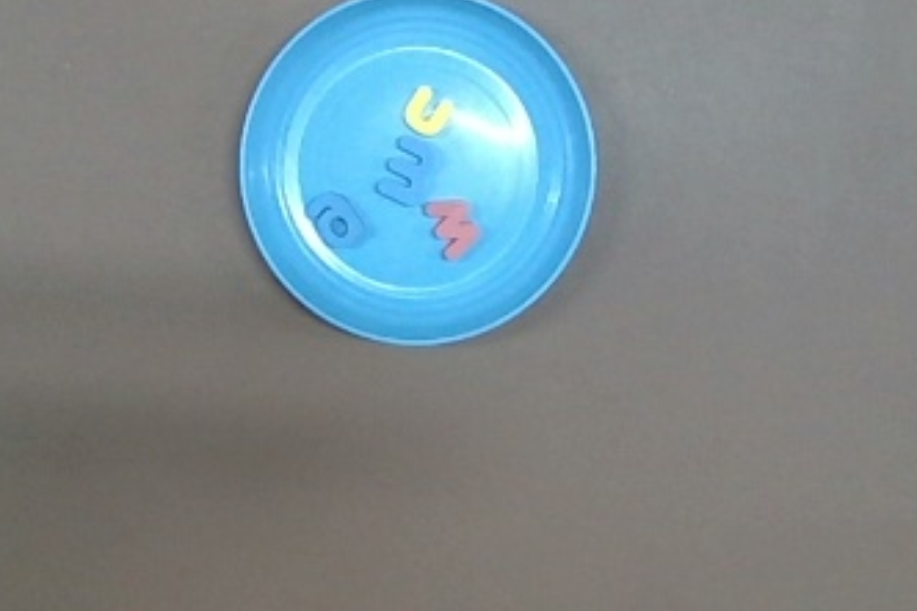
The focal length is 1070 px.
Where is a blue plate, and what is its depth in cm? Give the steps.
Pixel: (418, 134)
Endpoints: (241, 165), (595, 165)
Size in the image = 595 - 241 = 354 px
Actual size ≈ 19.6 cm
Depth = focal length · actual size / size in the image = 1070 · 19.6 / 354 = 59.2 cm
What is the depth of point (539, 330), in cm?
62.3
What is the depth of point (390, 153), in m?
0.61
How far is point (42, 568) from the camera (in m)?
0.64
